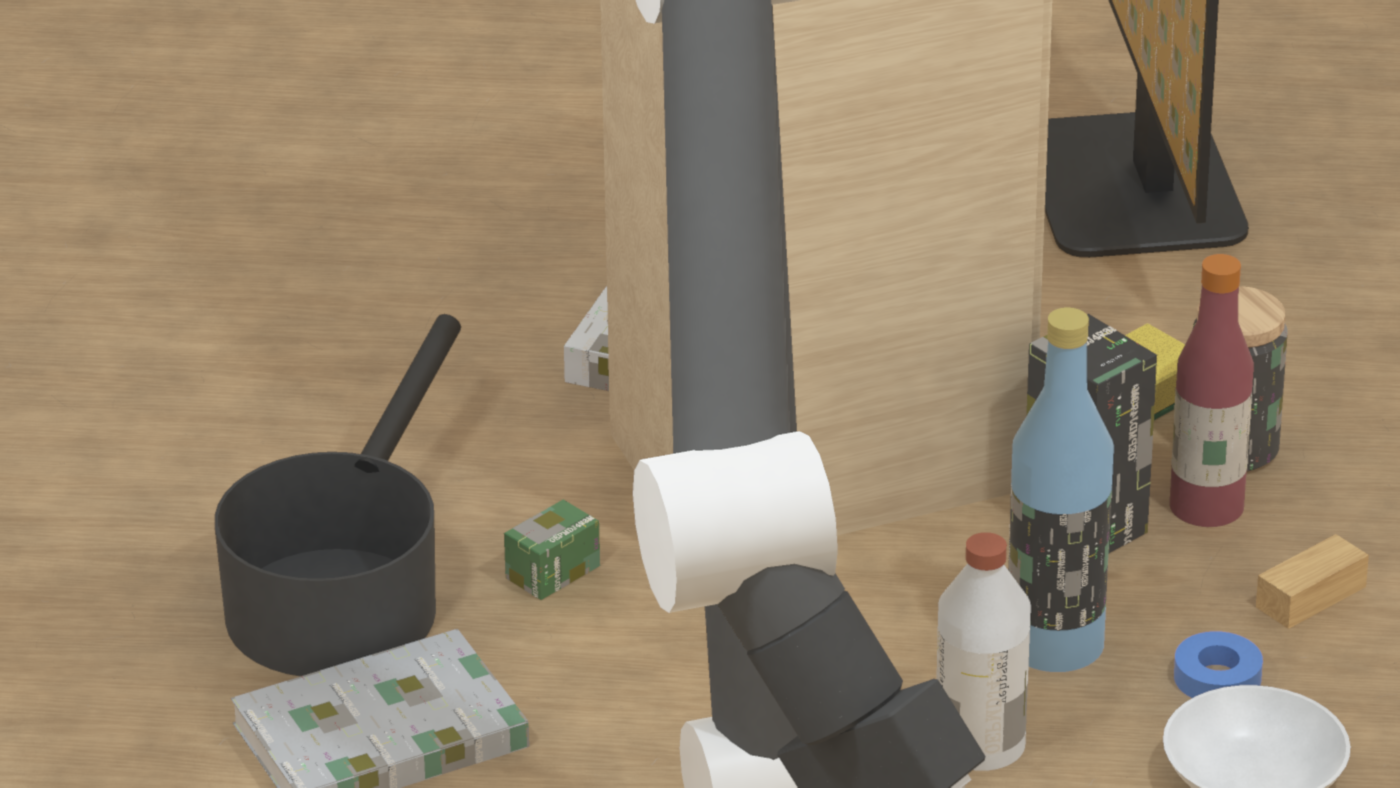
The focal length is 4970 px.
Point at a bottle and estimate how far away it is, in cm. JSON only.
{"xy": [1062, 506], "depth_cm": 373.1}
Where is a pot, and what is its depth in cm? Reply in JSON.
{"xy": [334, 544], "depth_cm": 395.0}
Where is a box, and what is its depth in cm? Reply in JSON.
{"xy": [552, 549], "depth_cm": 388.4}
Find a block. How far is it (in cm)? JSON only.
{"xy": [1312, 581], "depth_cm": 386.0}
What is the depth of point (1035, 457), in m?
3.720
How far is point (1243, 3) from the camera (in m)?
4.658
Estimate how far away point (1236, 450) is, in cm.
393.9
